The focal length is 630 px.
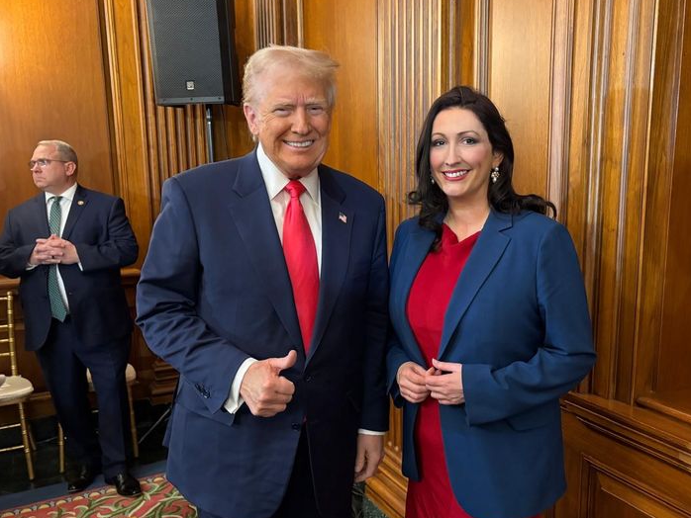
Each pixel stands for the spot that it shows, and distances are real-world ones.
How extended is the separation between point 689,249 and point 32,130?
3.83 meters

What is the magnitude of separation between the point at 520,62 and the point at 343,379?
1.13 m

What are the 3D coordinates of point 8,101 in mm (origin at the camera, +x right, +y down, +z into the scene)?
(-2069, -969, 3971)

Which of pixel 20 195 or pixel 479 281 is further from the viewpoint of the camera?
pixel 20 195

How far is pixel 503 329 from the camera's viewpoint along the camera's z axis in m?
1.42

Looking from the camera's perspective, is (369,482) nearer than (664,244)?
No

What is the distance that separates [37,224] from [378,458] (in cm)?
246

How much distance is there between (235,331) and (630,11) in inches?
49.6

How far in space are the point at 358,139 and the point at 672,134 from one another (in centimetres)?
159

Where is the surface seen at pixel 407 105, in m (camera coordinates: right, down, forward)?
(0.24, -0.60, 2.45)

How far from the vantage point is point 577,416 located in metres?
1.80

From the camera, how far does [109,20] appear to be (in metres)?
4.10

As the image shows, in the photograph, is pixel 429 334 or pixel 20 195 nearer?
pixel 429 334

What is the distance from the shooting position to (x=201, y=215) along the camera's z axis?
4.72 feet

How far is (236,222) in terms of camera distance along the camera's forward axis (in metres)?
1.45

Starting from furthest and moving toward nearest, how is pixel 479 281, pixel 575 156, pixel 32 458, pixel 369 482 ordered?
1. pixel 32 458
2. pixel 369 482
3. pixel 575 156
4. pixel 479 281

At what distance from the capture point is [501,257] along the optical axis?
4.70 ft

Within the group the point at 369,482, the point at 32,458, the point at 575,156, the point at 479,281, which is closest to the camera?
the point at 479,281

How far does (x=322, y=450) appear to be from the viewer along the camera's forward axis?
1528 millimetres

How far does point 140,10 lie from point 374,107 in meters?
2.18

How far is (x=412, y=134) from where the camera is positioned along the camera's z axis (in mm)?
2415

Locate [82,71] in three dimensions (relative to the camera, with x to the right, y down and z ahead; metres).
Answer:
(-1.67, -1.20, 4.11)

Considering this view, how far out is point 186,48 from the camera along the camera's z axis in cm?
368
